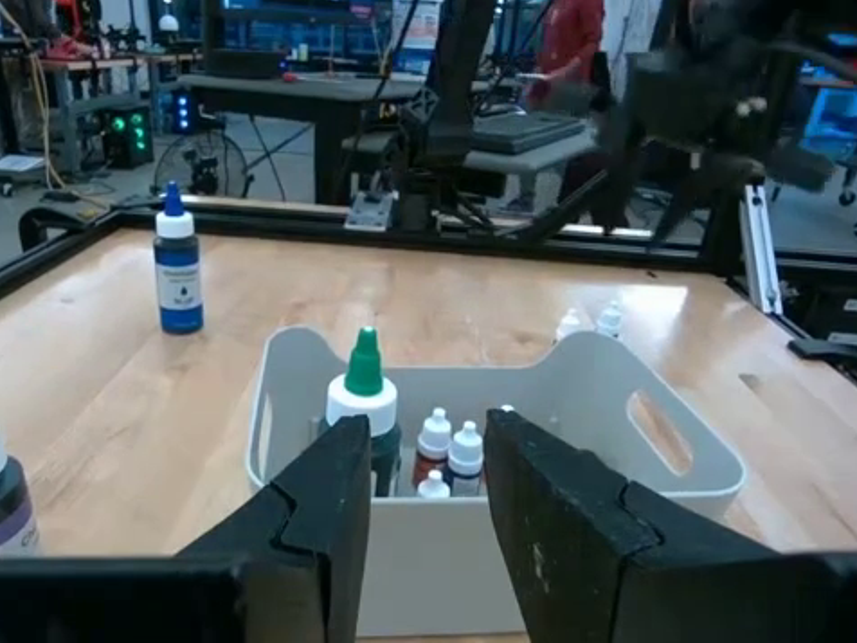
With a depth crop keeping only points farther than some threshold, which of the green-tipped bottle at x=360, y=391 or the blue-topped bottle at x=177, y=245 could be kept while the other is removed?
The blue-topped bottle

Which is safer from a crop that removes the bottom part of the photo, the green-tipped bottle at x=360, y=391 or the blue-topped bottle at x=177, y=245?
The blue-topped bottle

Stretching a string straight from the camera to each, which of the blue-topped bottle at x=177, y=245 or the green-tipped bottle at x=360, y=391 needs less string?
The green-tipped bottle

To slide the blue-topped bottle at x=177, y=245 away from the green-tipped bottle at x=360, y=391, which way do I push it, right or left, from the camera's view?
Left

To touch the blue-topped bottle at x=177, y=245 and then the green-tipped bottle at x=360, y=391, should the gripper travel to the right or left?
Right

Ranked by vertical place in the image, with rank 1 nearest the top edge, which of the green-tipped bottle at x=360, y=391 or the blue-topped bottle at x=177, y=245 has the lower-numbered rank?
The blue-topped bottle

